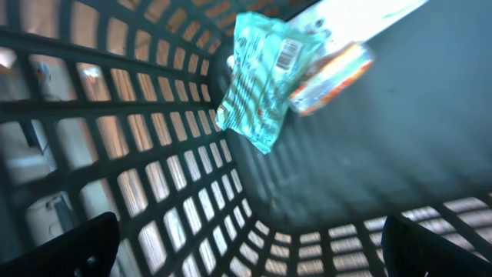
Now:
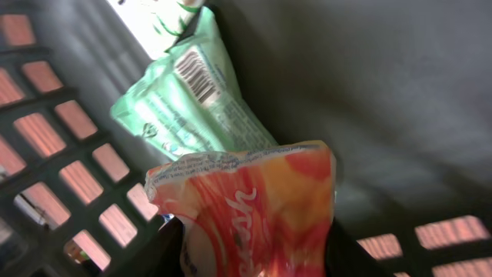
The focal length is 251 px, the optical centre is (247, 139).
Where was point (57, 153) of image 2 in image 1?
[209, 135]
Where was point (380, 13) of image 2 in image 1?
[393, 102]
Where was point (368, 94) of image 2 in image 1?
[384, 139]
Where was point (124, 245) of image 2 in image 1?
[229, 200]
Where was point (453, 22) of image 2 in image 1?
[424, 113]
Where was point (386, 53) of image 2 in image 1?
[395, 120]
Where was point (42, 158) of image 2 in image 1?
[204, 135]
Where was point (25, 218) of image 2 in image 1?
[200, 162]
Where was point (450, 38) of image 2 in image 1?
[423, 119]
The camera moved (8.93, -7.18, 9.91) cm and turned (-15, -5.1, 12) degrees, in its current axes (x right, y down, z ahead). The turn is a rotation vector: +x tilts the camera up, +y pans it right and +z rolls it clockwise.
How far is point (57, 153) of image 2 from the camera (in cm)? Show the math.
Same point in image 1: (209, 135)
Lens distortion: small
Without the rotation = (209, 135) rotated by (15, 5.1, -12) degrees = (224, 74)
Shift in x = 224 - 57 = 167 px
Pixels from centre = 224 - 247 = -23 px
Depth = (focal length · move right - pixels from centre · move ahead) / shift = (251 · 8.93 - (-23) · 9.91) / 167 = (2241.43 - (-227.93)) / 167 = 2469.36 / 167 = 14.8 cm
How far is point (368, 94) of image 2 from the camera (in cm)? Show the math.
Same point in image 1: (384, 139)
Lens distortion: small
Without the rotation = (384, 139) rotated by (15, 5.1, -12) degrees = (412, 35)
Shift in y = 35 - 94 = -59 px
Pixels from centre = 35 - 139 = -104 px
Depth = (focal length · move down - pixels from centre · move ahead) / shift = (251 · (-7.18) - (-104) · 9.91) / (-59) = (-1802.18 - (-1030.64)) / (-59) = -771.54 / (-59) = 13.1 cm
